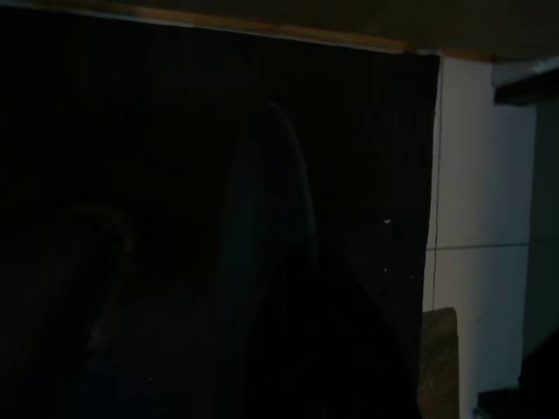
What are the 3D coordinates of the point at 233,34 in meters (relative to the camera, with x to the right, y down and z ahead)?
(-0.078, -0.292, 0.603)

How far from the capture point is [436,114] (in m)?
0.727

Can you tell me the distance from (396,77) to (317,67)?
0.167 meters

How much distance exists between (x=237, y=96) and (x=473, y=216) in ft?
1.885

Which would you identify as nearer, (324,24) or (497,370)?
(324,24)

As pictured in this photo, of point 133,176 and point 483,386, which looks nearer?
point 133,176

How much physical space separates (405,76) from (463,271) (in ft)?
1.477

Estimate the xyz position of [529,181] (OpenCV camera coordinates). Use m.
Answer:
(0.587, -0.055, 0.823)

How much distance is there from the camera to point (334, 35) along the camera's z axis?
2.106ft

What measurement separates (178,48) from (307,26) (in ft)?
0.737

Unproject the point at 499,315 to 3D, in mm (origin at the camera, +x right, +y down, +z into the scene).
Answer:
(525, 265, 838)

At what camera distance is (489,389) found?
0.848 metres

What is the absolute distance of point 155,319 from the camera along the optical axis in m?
0.613

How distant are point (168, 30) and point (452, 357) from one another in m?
0.893

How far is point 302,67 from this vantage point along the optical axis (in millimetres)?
642

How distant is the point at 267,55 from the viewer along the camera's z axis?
622 mm

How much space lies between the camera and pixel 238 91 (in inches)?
24.11

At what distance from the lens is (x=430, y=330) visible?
78.4cm

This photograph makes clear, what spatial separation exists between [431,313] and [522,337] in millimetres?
285

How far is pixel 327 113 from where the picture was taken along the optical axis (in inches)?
25.95

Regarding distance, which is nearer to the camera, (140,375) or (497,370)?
(140,375)
